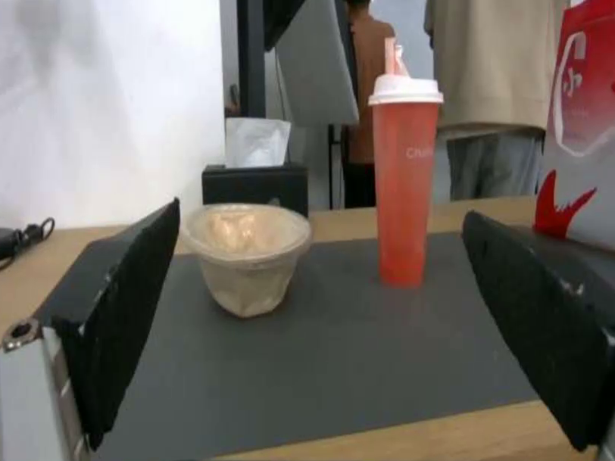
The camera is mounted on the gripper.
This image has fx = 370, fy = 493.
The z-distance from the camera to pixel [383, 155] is 44.2 cm.
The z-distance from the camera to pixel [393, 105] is 41.7 cm.
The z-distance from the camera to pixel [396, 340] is 36.2 cm.
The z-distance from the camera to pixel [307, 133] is 276.0 cm.
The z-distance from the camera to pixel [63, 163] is 73.8 cm.
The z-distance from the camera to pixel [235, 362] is 33.0 cm.
